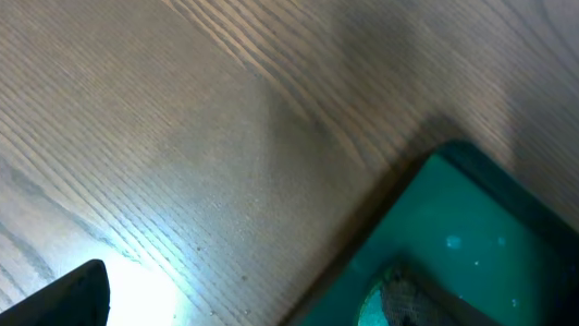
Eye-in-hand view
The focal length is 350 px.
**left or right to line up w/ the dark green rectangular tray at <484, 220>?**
I'm going with right.

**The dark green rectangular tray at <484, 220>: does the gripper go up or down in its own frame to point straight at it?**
Go down.

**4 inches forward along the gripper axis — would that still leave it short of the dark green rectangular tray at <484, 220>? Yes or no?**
yes

